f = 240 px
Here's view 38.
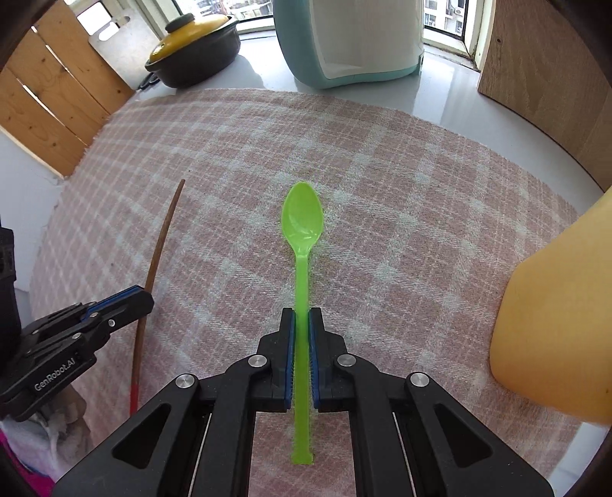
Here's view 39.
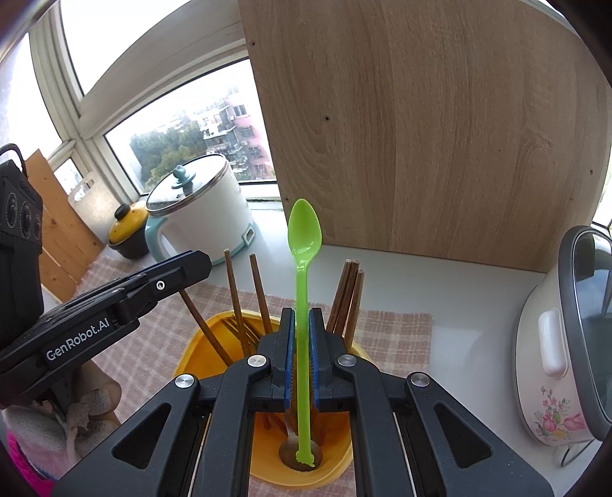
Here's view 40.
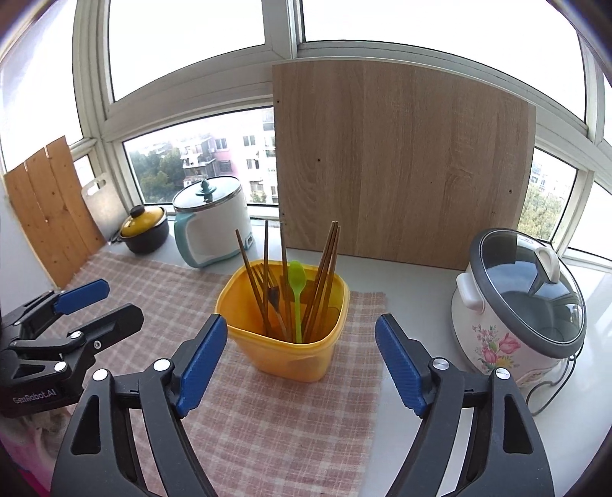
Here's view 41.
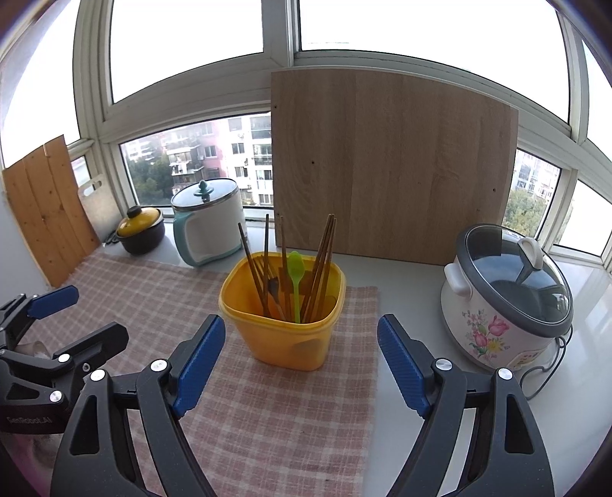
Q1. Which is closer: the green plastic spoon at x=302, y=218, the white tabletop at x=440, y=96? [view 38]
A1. green plastic spoon

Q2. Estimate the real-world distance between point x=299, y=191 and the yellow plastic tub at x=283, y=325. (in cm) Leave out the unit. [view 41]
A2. 33.5

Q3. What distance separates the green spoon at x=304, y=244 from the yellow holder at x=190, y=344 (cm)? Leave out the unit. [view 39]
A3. 12.7

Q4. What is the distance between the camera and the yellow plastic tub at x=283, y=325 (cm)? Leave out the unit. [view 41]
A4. 23.2

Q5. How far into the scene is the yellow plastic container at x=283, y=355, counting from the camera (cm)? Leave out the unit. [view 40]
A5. 23.2

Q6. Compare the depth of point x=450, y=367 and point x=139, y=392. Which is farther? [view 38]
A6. point x=139, y=392

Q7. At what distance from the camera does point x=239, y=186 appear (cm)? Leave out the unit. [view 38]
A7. 17.9

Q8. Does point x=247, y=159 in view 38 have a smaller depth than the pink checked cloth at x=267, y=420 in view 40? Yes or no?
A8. Yes

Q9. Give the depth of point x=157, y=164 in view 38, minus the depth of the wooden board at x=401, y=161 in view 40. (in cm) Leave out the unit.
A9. -16.4

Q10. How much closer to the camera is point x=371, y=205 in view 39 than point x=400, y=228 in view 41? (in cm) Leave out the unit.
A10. 16.5

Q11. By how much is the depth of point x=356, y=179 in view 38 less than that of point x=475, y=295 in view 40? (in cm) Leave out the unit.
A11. 8.9

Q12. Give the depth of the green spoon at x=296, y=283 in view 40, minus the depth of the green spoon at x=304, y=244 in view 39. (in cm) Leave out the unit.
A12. 15.7

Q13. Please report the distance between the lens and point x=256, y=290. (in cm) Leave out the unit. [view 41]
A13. 34.7

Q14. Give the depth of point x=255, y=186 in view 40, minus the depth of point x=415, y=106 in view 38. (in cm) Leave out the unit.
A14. 46.6

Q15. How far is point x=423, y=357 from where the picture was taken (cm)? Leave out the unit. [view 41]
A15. 8.0

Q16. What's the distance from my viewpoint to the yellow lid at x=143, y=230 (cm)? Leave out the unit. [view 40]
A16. 52.9

